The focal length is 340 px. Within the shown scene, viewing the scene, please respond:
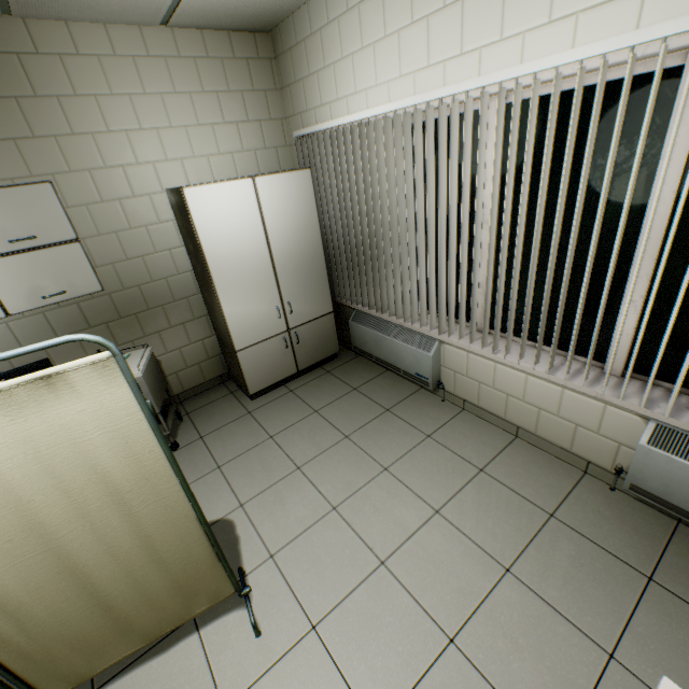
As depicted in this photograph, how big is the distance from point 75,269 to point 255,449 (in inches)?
78.1

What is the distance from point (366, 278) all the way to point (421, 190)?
3.39 ft

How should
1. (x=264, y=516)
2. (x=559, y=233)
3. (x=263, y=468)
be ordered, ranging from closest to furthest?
(x=559, y=233) → (x=264, y=516) → (x=263, y=468)

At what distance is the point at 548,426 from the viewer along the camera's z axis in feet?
8.36

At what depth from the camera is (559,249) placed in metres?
2.19

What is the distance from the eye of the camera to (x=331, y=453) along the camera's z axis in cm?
290

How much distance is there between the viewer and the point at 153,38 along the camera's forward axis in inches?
111

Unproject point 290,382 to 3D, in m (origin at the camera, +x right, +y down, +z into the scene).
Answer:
(-0.62, 0.44, 3.94)

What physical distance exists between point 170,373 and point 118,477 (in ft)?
8.57

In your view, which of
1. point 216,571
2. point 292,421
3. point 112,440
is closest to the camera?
point 112,440

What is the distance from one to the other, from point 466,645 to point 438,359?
2.00 meters

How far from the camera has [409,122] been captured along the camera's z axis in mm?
2428

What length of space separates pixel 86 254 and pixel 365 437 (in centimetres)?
262

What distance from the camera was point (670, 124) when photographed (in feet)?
5.18

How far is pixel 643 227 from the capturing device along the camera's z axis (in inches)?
70.6

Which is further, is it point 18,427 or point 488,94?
point 488,94

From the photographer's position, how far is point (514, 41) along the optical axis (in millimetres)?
1812

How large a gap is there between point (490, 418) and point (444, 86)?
8.11 ft

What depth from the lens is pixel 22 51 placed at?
7.96ft

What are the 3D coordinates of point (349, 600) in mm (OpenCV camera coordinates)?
(27, 1431, 1928)

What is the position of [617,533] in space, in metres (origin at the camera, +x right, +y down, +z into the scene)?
(1.62, 1.12, 2.05)

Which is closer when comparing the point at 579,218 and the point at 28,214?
the point at 579,218

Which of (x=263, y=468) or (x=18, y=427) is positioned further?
(x=263, y=468)
